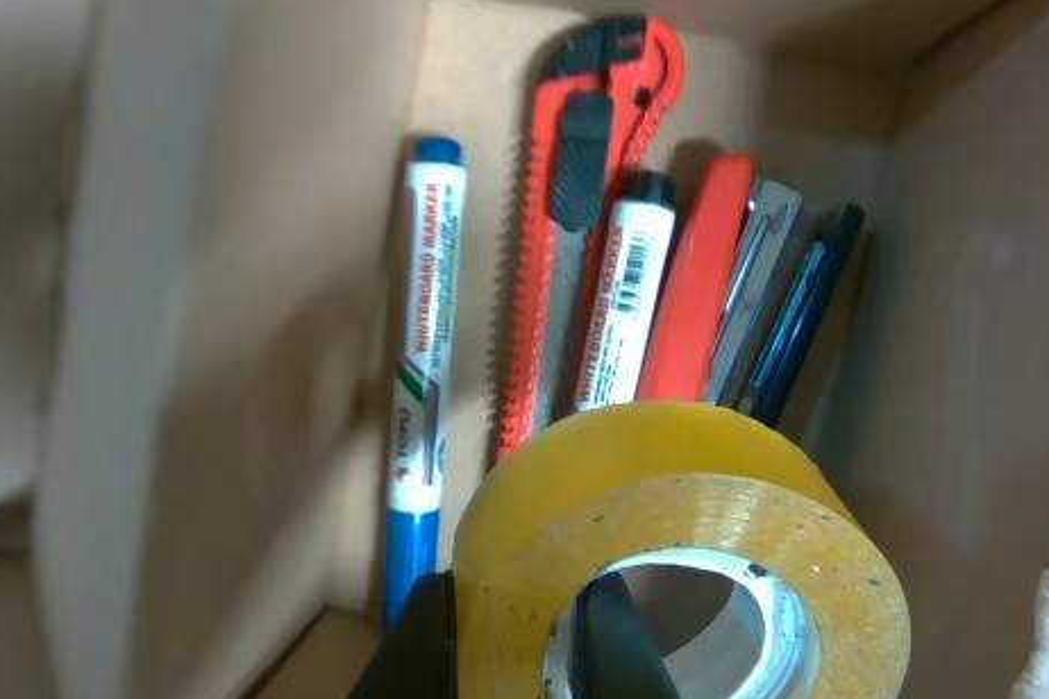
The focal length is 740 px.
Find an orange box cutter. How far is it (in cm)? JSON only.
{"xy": [614, 71], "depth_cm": 18.5}
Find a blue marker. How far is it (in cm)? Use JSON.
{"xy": [437, 171], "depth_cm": 19.0}
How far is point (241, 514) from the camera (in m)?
0.157
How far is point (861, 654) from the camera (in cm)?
9.1
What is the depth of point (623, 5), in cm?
18.3
